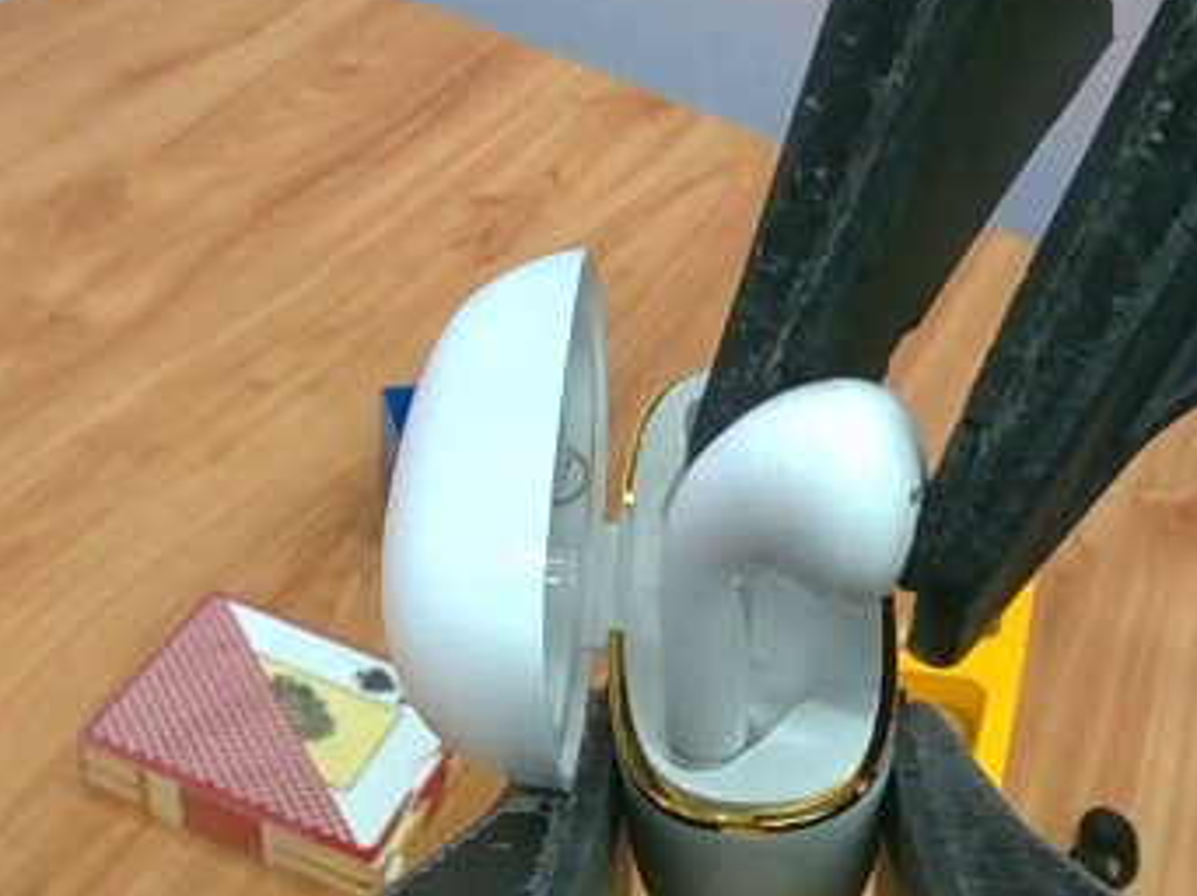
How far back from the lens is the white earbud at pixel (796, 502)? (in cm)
9.7 cm

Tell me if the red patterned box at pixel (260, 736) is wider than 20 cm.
no

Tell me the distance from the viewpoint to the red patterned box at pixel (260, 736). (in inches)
16.3 in

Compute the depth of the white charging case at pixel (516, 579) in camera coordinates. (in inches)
4.2 in

